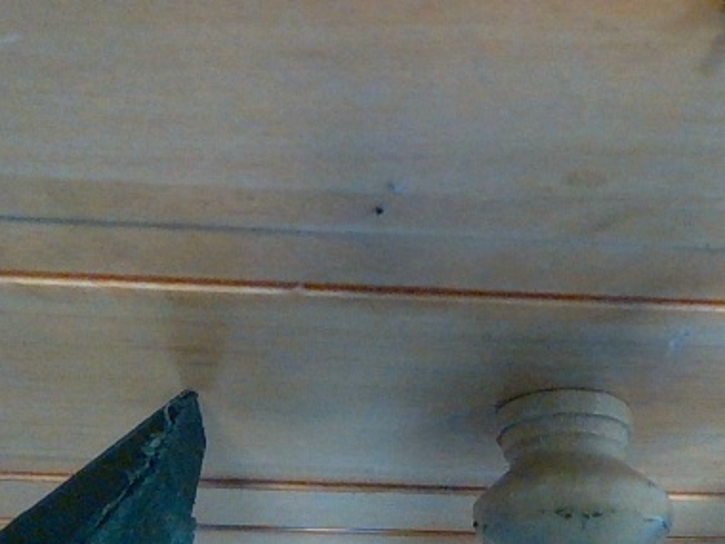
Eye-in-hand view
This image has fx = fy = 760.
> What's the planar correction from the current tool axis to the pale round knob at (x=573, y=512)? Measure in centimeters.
0.8 cm right, 0.4 cm down
